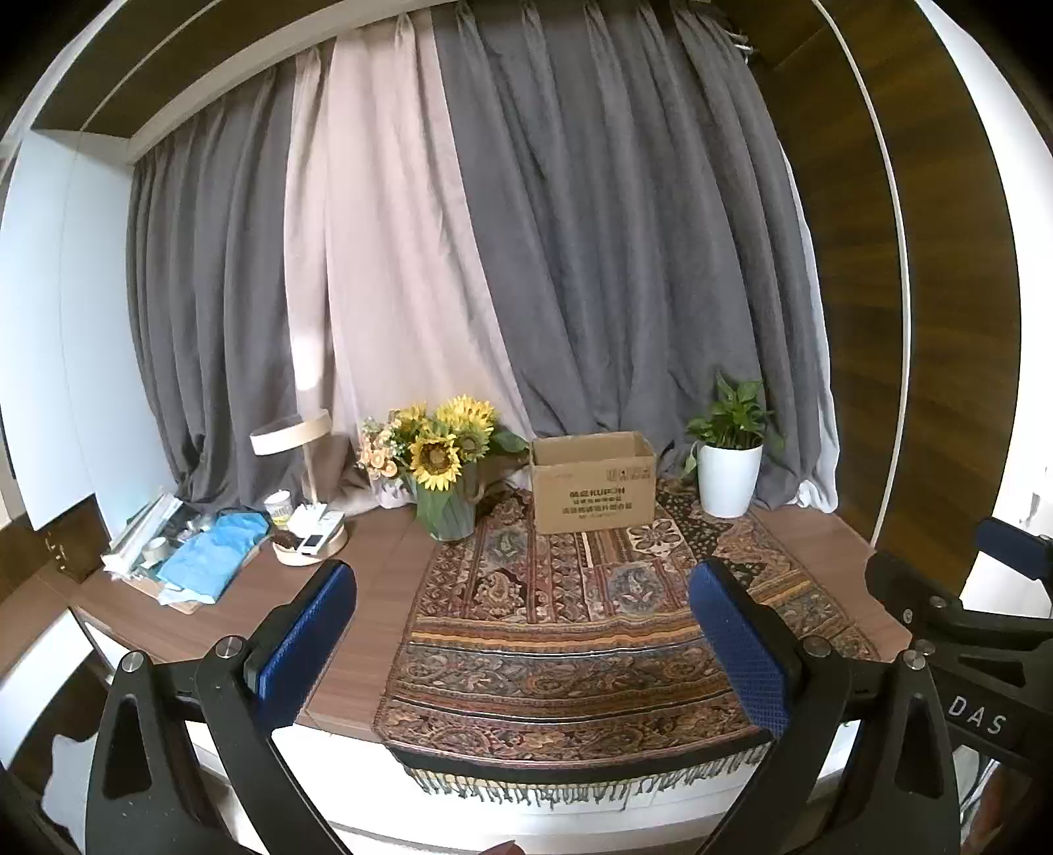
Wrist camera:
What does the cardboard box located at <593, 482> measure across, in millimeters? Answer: About 230 mm across.
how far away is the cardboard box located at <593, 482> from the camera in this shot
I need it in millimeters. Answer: About 730 mm.
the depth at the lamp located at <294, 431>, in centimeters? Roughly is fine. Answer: I'd say 66 cm.
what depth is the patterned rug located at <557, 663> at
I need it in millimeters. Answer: About 469 mm from the camera.
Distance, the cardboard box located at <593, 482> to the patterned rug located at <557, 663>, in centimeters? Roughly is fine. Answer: I get 35 cm.
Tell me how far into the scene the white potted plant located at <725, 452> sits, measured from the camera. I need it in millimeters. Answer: I'd say 692 mm.
